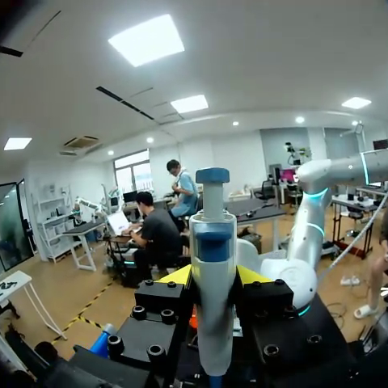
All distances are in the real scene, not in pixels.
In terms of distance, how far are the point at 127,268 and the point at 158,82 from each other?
9.001ft

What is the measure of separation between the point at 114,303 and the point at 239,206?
2.159 metres

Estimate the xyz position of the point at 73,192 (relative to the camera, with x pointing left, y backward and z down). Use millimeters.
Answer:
(3570, -4136, -84)

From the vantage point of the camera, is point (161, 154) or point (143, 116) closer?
point (143, 116)

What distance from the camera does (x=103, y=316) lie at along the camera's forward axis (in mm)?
1358

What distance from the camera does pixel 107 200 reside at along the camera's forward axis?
9.476ft

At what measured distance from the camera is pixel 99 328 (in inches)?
45.39

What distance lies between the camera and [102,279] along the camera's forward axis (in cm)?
219.6

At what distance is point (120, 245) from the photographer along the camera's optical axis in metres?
2.768

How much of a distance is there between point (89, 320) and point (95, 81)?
8.931 feet

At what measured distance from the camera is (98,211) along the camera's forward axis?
7.978 feet

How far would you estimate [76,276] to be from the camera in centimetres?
225.8

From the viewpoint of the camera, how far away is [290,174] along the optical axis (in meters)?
4.704

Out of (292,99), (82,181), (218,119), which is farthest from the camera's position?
(82,181)

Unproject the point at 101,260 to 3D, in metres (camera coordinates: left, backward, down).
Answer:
(1.901, -2.913, 1.297)

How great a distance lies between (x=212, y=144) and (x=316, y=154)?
3560 millimetres

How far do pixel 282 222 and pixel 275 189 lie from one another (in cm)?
132.3

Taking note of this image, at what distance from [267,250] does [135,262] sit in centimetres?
195.4

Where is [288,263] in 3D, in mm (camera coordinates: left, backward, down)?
(-166, -254, 125)

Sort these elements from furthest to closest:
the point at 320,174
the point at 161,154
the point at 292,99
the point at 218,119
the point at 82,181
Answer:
the point at 161,154 > the point at 82,181 > the point at 218,119 > the point at 292,99 > the point at 320,174

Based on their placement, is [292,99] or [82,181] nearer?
[292,99]

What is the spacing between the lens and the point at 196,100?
2685 mm

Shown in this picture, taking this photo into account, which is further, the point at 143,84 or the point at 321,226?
the point at 143,84
